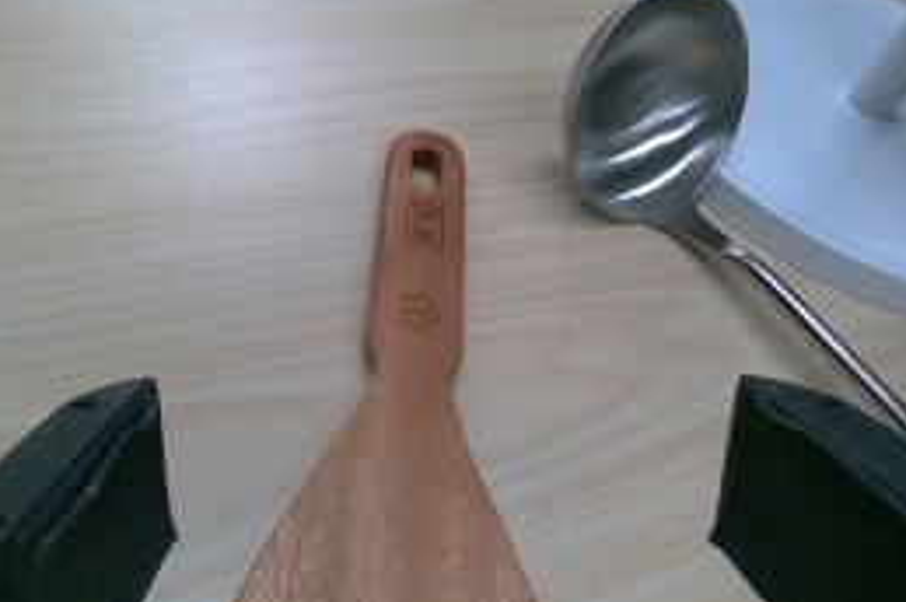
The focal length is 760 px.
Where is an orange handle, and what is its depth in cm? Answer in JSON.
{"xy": [414, 337], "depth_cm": 19.1}
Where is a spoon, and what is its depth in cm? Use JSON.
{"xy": [655, 85], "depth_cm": 22.9}
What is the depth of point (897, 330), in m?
0.239
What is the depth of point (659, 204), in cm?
24.1
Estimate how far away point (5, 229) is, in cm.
19.6
